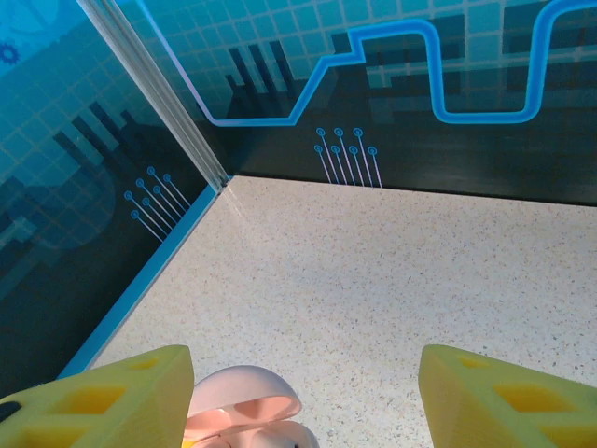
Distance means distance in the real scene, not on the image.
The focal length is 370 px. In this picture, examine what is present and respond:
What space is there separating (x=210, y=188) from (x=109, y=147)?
0.265 metres

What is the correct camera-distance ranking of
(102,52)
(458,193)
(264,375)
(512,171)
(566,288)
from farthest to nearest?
(102,52) → (458,193) → (512,171) → (566,288) → (264,375)

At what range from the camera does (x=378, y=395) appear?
460 millimetres

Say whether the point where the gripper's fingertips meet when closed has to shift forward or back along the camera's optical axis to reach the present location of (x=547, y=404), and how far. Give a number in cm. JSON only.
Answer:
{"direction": "back", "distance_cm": 2.6}

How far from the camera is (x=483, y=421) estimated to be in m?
0.062

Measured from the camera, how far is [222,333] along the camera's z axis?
604 millimetres

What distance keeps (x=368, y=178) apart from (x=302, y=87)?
210 millimetres

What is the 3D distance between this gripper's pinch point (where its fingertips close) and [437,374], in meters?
0.032

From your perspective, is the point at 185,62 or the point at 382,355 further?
the point at 185,62

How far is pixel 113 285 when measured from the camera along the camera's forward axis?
0.756 metres

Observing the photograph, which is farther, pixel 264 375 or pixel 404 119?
pixel 404 119

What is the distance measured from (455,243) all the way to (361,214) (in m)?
0.174

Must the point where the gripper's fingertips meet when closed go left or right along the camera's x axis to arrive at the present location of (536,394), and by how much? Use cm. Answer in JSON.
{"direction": "right", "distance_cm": 4.4}

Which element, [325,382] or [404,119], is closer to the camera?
[325,382]

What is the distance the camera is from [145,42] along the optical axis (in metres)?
0.695

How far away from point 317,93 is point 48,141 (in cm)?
46.8

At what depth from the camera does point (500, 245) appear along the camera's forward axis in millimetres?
534

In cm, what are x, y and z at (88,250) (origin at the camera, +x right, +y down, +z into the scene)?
(-41.0, 4.4, 70.3)

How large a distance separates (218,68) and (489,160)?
485mm

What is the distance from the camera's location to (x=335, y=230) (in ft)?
2.186

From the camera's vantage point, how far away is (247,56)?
608 millimetres

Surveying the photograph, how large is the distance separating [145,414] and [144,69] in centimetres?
79.1

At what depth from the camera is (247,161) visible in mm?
844

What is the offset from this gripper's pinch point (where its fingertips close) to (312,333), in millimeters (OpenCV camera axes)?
(18, 124, 455)

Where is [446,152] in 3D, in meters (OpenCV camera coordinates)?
(0.230, -0.118, 0.572)

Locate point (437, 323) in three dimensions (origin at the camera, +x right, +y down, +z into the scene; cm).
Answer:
(18.7, 12.9, 49.3)

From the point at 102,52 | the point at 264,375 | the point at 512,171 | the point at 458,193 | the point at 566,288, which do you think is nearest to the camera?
the point at 264,375
